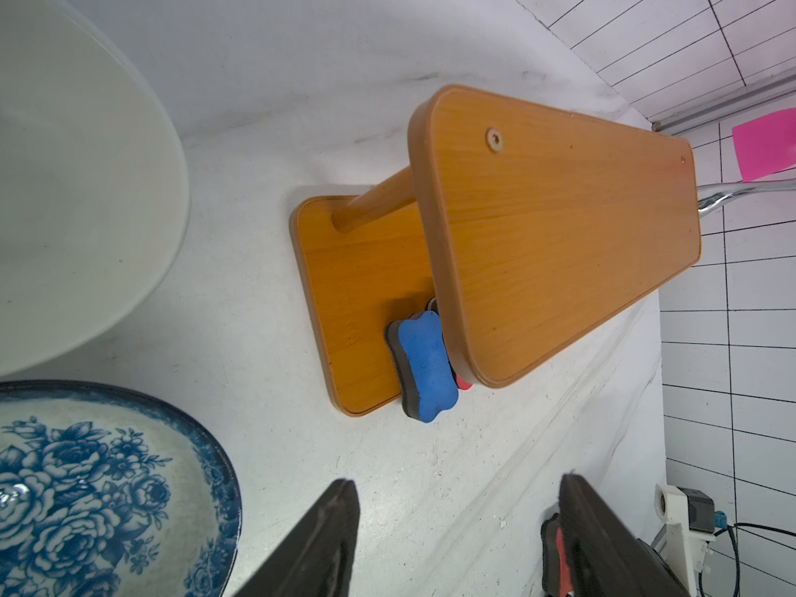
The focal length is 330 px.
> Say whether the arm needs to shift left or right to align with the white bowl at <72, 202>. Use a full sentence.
From the hand's current position, the white bowl at <72, 202> is to the left.
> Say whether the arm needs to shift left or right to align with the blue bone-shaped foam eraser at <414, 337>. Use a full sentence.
From the hand's current position, the blue bone-shaped foam eraser at <414, 337> is to the left.
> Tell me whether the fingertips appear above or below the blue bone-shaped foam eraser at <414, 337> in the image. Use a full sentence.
In the image, the fingertips are below the blue bone-shaped foam eraser at <414, 337>.
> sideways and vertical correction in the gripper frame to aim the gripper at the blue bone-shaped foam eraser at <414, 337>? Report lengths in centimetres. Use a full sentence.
Aligning the claw with the blue bone-shaped foam eraser at <414, 337> in the tool frame takes 2.2 centimetres to the left and 3.7 centimetres down.
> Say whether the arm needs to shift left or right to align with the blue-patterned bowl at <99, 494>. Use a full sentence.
From the hand's current position, the blue-patterned bowl at <99, 494> is to the left.
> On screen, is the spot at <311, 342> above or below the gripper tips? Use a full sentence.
In the picture, the spot at <311, 342> is above the gripper tips.
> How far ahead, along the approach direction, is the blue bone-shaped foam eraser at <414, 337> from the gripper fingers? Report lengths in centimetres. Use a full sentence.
The fingertips would come level with the blue bone-shaped foam eraser at <414, 337> after a forward move of 13.3 centimetres.
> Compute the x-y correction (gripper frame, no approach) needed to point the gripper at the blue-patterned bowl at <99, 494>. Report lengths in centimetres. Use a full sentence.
The in-plane displacement from the gripper axis to the blue-patterned bowl at <99, 494> amounts to 14.9 centimetres to the left and 4.6 centimetres down.
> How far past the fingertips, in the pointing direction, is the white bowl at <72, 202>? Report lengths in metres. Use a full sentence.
The fingertips would come level with the white bowl at <72, 202> after a forward move of 0.084 metres.
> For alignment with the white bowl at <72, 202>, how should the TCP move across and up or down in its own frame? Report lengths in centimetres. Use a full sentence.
Aligning the claw with the white bowl at <72, 202> in the gripper frame takes 16.1 centimetres to the left and 5.8 centimetres up.
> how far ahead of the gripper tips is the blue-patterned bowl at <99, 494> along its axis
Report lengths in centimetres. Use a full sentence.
Ignoring sideways offset, the blue-patterned bowl at <99, 494> is ahead of the fingertips along the gripper's axis by 3.1 centimetres.
